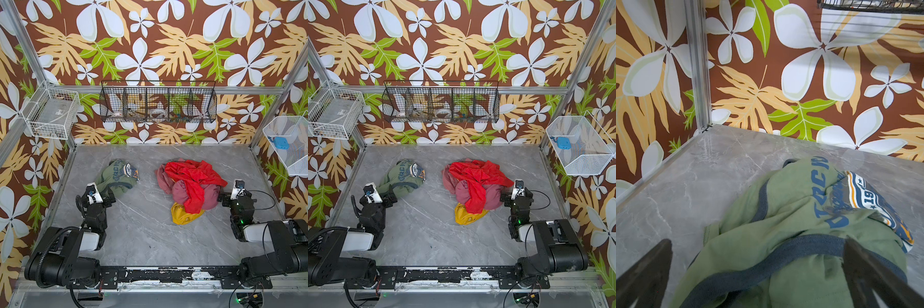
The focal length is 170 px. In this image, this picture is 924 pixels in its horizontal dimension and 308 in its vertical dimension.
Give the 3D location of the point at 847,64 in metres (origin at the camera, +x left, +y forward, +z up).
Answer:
(-0.184, 0.430, 0.203)

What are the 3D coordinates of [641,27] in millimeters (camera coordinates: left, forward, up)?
(236, 297, 217)

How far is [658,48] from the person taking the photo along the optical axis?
13.63 inches

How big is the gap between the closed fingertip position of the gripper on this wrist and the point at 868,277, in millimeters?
52

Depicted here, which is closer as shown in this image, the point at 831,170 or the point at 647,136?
the point at 831,170

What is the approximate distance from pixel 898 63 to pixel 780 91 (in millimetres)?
273

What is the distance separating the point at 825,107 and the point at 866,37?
0.534 feet

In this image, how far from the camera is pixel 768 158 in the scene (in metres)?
0.406

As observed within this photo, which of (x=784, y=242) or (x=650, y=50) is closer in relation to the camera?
(x=784, y=242)

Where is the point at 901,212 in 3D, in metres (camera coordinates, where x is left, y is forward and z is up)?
(-0.226, 0.317, -0.095)

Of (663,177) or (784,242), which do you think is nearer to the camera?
(784,242)

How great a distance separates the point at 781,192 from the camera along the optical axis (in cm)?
23.7

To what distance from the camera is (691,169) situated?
34.1cm

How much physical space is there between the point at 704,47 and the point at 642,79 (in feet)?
0.652

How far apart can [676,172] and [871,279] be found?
343mm

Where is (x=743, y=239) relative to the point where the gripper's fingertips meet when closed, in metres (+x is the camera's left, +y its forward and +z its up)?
(0.021, 0.090, -0.035)

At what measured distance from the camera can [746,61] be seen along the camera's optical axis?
465 millimetres

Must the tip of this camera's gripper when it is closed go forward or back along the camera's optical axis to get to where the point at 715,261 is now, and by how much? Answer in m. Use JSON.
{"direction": "forward", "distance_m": 0.076}

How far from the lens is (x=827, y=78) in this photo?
45.3cm

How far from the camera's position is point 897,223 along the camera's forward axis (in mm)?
216

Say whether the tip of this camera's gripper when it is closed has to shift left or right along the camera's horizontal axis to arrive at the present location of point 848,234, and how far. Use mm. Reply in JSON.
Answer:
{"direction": "right", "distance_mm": 87}

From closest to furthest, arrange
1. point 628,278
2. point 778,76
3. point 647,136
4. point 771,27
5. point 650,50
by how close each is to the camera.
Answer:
point 628,278 → point 650,50 → point 647,136 → point 771,27 → point 778,76

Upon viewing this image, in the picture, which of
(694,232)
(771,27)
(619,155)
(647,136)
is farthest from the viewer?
(771,27)

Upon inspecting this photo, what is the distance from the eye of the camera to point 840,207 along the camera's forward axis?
0.229 metres

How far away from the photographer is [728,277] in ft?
0.514

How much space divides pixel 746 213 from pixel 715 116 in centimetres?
40.0

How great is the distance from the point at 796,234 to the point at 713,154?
0.275m
